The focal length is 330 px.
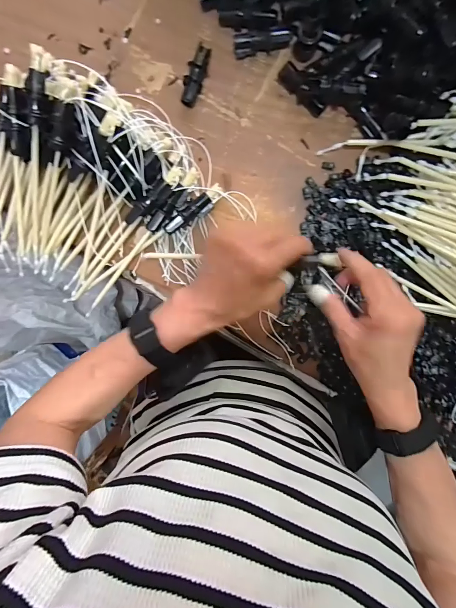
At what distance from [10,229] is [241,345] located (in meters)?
0.33

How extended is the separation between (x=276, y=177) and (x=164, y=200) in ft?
0.47

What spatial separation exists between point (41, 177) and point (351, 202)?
0.36 m

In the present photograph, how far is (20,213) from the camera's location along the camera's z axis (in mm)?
396

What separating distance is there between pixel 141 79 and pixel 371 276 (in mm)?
363

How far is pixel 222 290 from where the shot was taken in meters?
0.29

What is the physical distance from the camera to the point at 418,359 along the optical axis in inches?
15.55

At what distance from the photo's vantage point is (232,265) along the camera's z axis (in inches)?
11.29

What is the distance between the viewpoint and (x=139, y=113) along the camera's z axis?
0.38 m

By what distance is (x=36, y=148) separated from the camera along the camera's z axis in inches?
14.15

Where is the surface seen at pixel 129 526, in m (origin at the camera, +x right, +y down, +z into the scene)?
(-0.056, 0.126, 0.187)

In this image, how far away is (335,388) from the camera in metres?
0.42

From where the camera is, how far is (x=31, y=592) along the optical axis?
6.07 inches

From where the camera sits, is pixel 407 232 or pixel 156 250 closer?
pixel 407 232

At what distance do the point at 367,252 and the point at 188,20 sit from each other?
1.156 ft

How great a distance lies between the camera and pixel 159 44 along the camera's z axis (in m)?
0.40

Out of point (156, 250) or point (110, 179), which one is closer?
point (110, 179)

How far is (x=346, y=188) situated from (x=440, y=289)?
15.9 cm

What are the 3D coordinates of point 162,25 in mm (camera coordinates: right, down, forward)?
(-79, -337, 401)

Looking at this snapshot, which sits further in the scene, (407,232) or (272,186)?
(272,186)

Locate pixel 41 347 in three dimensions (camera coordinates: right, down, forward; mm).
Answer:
(-372, 88, 660)
